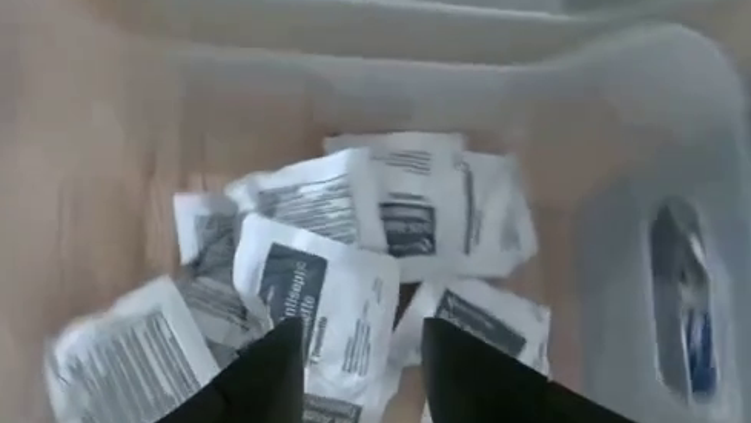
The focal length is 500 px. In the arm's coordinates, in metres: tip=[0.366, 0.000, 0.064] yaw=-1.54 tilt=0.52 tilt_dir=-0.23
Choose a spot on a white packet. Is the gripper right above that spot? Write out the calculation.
White packet: at (324, 282)
Where the gripper would land: (329, 333)
Error right in the picture: about -0.001 m
Error up in the picture: about 0.017 m
Picture right, in the arm's axes = (cos(yaw), sin(yaw)) = (cos(-1.54), sin(-1.54)) = (0.031, -1.000)
Picture up, in the arm's axes = (-sin(yaw), cos(yaw)) = (1.000, 0.031)
Move = error right * picture right + error up * picture up = -0.001 * (0.031, -1.000) + 0.017 * (1.000, 0.031) = (0.017, 0.002) m
Target = tip + move = (0.366, 0.000) + (0.017, 0.002) = (0.383, 0.002) m
Distance to move = sqrt(0.017^2 + 0.002^2) = 0.017 m
Lined up (within 0.02 m)? 0.017 < 0.02, so yes
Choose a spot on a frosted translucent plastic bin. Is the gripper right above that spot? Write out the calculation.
Frosted translucent plastic bin: at (42, 120)
Where the gripper would land: (329, 333)
Error right in the picture: about -0.098 m
Error up in the picture: about 0.072 m
Picture right, in the arm's axes = (cos(yaw), sin(yaw)) = (cos(-1.54), sin(-1.54)) = (0.031, -1.000)
Picture up, in the arm's axes = (-sin(yaw), cos(yaw)) = (1.000, 0.031)
Move = error right * picture right + error up * picture up = -0.098 * (0.031, -1.000) + 0.072 * (1.000, 0.031) = (0.069, 0.100) m
Target = tip + move = (0.366, 0.000) + (0.069, 0.100) = (0.435, 0.100) m
Distance to move = sqrt(0.069^2 + 0.100^2) = 0.121 m
Lined up (within 0.02 m)? 0.121 >= 0.02, so no
